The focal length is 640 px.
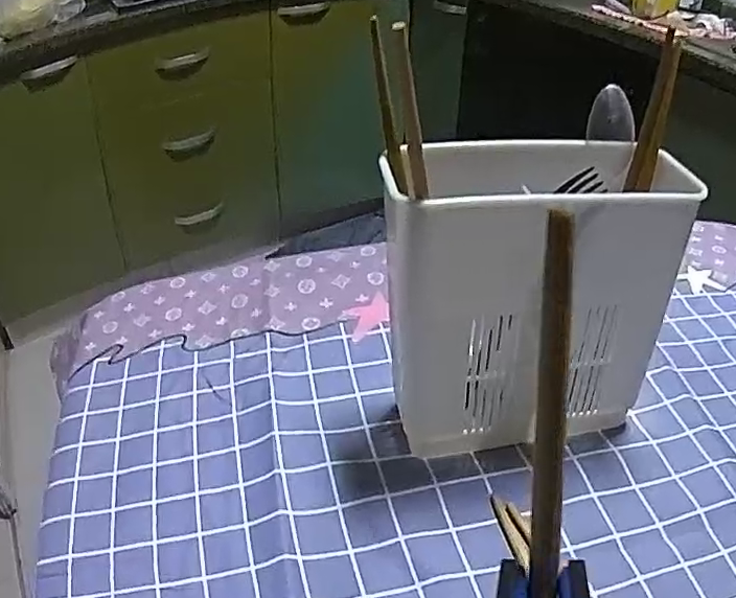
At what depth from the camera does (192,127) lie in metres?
1.606

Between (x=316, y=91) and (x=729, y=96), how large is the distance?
1.120 m

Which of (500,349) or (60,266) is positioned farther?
(60,266)

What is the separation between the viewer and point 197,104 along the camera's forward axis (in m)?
1.577

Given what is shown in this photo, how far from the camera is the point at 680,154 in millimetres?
992

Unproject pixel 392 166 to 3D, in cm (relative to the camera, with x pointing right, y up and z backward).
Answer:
(0.9, 6.0, -28.9)

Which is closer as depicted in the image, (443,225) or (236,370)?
(443,225)

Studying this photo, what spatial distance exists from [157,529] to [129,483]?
4.1cm

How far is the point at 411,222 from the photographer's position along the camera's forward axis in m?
0.256

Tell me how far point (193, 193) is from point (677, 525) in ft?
5.298

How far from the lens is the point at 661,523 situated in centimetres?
29.5

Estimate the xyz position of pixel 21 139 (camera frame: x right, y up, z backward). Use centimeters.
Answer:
(-86.9, 42.0, -139.1)

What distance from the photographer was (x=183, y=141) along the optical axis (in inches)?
63.63

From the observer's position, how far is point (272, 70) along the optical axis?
1618mm

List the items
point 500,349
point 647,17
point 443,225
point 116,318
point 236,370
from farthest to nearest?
1. point 647,17
2. point 116,318
3. point 236,370
4. point 500,349
5. point 443,225

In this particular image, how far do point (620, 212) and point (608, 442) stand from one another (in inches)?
5.91

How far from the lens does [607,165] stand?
30.9 centimetres

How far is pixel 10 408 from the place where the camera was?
4.829 ft

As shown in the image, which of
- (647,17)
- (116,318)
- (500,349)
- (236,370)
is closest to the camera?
(500,349)

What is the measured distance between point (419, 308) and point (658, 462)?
0.170 meters

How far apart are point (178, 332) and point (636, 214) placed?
0.324m

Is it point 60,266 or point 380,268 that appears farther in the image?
point 60,266

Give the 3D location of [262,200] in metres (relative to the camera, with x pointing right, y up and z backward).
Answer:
(-0.309, 0.287, -1.835)
